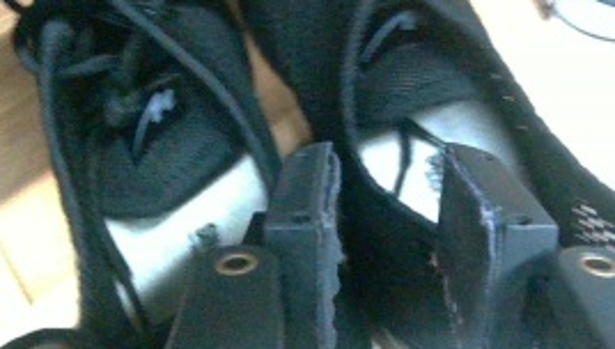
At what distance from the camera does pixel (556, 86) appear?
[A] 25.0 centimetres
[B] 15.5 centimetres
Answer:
A
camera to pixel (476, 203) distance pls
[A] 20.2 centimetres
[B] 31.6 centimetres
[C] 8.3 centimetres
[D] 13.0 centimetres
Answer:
C
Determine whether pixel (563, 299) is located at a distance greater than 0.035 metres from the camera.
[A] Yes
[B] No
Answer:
A
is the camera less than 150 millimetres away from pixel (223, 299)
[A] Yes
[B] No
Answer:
A
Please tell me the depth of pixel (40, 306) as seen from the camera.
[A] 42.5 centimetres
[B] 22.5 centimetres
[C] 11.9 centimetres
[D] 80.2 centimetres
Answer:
B
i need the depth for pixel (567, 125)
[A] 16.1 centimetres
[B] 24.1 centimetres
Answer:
B
